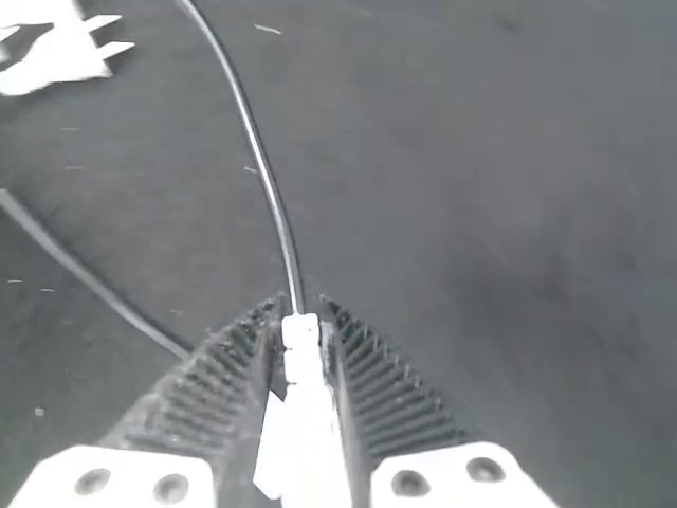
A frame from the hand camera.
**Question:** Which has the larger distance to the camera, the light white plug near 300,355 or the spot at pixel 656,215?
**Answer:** the spot at pixel 656,215

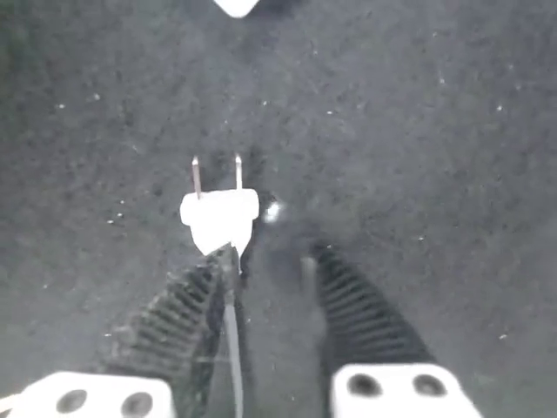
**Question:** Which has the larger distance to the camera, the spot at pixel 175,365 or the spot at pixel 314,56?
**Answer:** the spot at pixel 314,56

